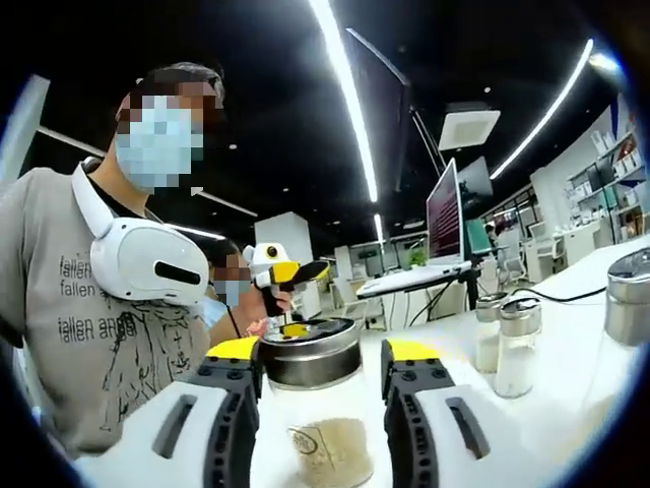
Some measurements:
Input: what is distance of the surface at <307, 84> to the camera
(Unit: meters)
Output: 1.80 meters
Input: Estimate how far from the lens the surface at <347, 150> is. (Unit: meters)
Output: 3.06 meters
Input: Figure out the depth difference between the surface at <261, 197> and the closer surface at <291, 130>
(Unit: meters)
Output: 1.79 meters
Input: What's the as-the-crow-flies distance from the surface at <268, 392> to the surface at <261, 197>? (Unit: meters)
Output: 4.40 meters
Input: Camera-to-surface at <275, 284> range? (Unit: meters)
Output: 0.33 meters
Input: Estimate the distance between the camera and the surface at <268, 392>. (Unit: meters)
Output: 0.24 meters
